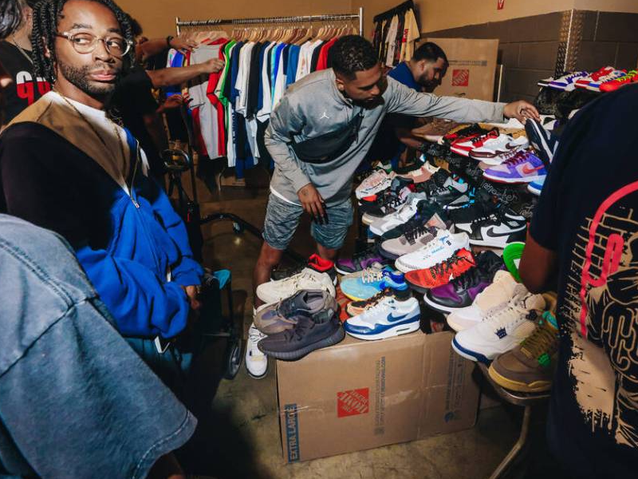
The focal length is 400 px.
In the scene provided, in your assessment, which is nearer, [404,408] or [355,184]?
[404,408]

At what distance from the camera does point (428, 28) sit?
515cm

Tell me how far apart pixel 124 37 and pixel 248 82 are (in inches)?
115

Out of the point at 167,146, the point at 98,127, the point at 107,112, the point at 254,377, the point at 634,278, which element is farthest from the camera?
the point at 167,146

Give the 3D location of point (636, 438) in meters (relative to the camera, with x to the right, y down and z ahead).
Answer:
(0.64, 0.40, 0.83)

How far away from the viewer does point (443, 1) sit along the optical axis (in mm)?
4684

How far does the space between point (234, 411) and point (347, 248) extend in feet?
8.00

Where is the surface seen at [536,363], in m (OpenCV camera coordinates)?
(0.78, 0.44, 1.45)

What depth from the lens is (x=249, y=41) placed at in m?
4.79

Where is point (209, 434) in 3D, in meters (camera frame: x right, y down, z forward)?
(-0.63, 1.11, 2.23)

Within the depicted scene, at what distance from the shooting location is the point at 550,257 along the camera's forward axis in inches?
43.5

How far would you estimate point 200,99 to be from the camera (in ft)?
15.4

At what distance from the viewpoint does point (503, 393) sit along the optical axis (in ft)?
4.76

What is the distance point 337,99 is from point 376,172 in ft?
3.04

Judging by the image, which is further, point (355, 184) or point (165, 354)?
point (355, 184)

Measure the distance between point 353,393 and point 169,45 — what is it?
14.9ft

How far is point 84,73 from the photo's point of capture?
1494mm

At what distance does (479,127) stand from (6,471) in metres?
2.61

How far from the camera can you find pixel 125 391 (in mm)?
577

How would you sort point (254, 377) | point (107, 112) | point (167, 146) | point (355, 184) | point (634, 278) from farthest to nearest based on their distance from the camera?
point (355, 184)
point (167, 146)
point (254, 377)
point (107, 112)
point (634, 278)

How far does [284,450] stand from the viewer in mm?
2042

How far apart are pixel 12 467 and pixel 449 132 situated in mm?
2696

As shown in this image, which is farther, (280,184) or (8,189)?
(280,184)
